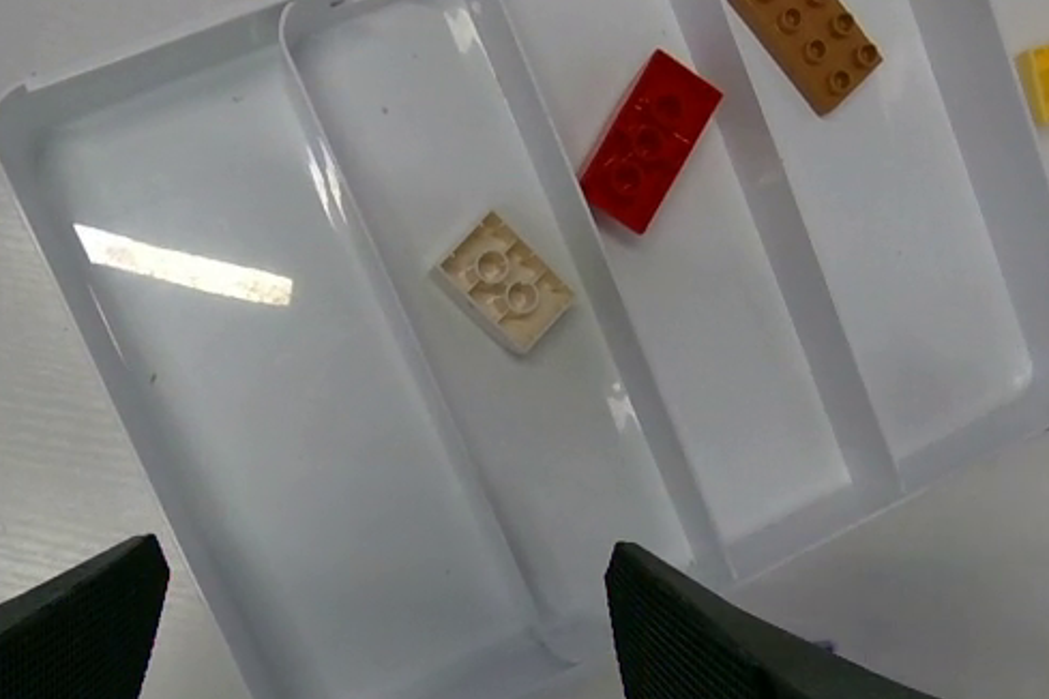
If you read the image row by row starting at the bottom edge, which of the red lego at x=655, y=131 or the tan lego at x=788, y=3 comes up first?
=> The red lego.
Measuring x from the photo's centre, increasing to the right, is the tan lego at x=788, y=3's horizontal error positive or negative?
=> Positive.
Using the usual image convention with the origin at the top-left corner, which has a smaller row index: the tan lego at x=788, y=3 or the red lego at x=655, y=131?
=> The tan lego.
